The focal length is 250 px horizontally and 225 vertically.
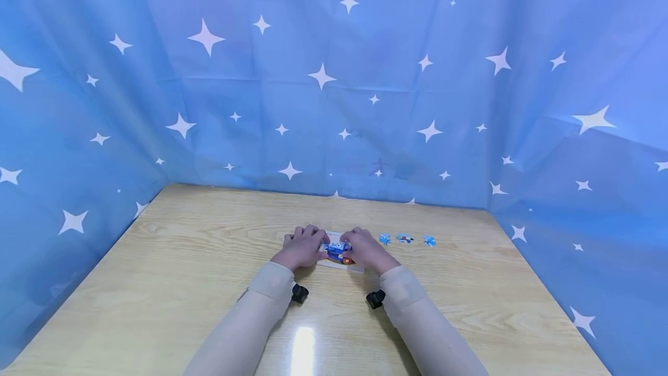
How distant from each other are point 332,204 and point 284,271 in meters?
0.319

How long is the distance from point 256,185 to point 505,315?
68.8 cm

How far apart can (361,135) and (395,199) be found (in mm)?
258

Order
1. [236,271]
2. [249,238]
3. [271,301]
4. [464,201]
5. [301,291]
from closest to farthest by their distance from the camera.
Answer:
[271,301] < [301,291] < [236,271] < [249,238] < [464,201]

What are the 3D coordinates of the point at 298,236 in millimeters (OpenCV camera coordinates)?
(-66, 124, 569)

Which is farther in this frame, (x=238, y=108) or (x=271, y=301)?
(x=238, y=108)

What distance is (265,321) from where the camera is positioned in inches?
15.39

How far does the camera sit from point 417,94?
1.848 feet

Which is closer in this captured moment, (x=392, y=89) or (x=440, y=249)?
(x=392, y=89)

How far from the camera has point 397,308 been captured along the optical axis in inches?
16.36

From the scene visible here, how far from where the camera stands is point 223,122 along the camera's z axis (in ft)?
1.906

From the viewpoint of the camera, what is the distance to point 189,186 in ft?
2.321

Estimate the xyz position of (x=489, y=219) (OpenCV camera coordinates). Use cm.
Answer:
(49.9, 10.7, 75.5)

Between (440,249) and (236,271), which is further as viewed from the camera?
(440,249)

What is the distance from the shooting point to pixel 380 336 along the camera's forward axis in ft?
1.484

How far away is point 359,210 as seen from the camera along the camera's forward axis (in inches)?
28.13

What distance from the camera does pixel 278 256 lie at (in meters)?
0.474

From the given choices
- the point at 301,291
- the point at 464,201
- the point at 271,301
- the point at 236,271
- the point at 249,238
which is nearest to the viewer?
the point at 271,301

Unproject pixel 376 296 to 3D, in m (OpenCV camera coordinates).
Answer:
(0.092, 0.223, 0.458)

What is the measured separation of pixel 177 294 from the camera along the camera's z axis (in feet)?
1.525

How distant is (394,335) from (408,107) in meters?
0.534

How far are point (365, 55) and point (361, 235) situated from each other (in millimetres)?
419

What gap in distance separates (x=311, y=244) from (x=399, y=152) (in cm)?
36.5
